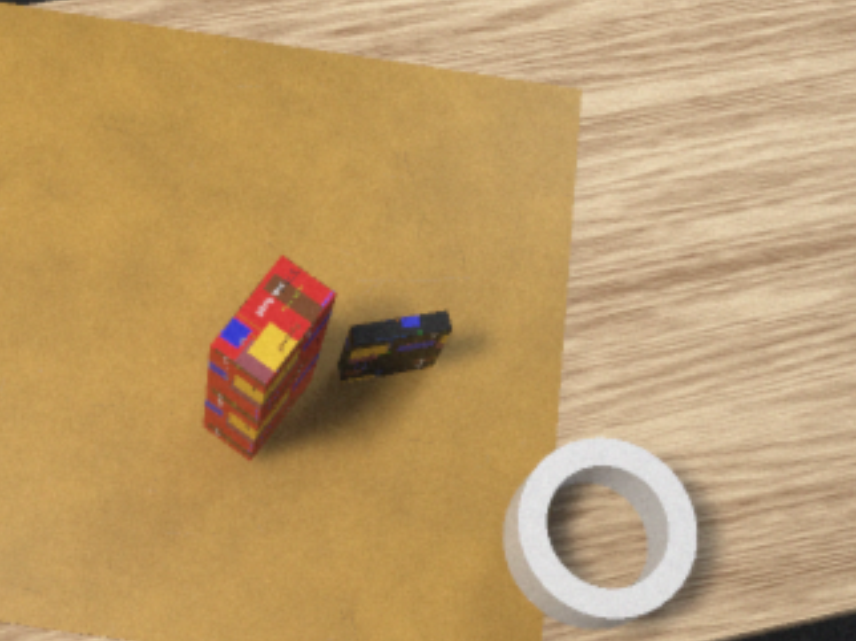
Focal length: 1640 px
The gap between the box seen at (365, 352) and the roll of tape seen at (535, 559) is 0.094 metres.
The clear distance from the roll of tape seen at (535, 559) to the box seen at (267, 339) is 0.149 metres.
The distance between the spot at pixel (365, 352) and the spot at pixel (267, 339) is 0.134 metres.
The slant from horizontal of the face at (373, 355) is 89°.
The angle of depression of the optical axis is 70°.
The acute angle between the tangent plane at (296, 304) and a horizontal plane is 0°.
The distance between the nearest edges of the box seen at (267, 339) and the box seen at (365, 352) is 0.019 metres.
